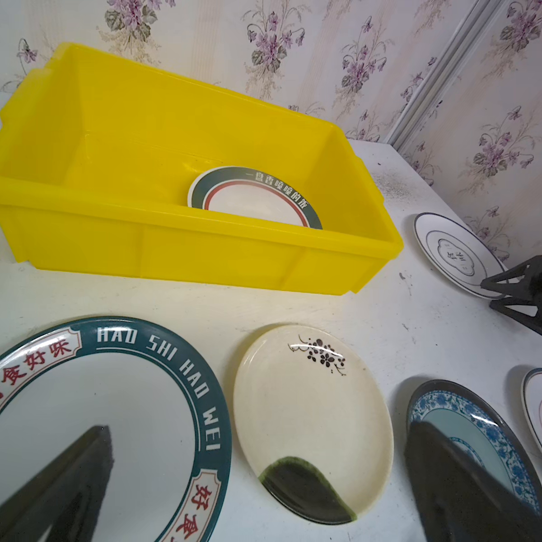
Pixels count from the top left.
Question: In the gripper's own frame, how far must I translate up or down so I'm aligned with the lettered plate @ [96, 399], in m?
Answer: In the gripper's own frame, the vertical correction needed to align with the lettered plate @ [96, 399] is 0.095 m down.

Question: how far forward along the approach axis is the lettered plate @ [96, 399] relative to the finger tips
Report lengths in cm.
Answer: Estimated 10.1 cm.

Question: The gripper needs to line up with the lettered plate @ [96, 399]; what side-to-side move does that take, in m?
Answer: 0.120 m to the left to line up with the lettered plate @ [96, 399].

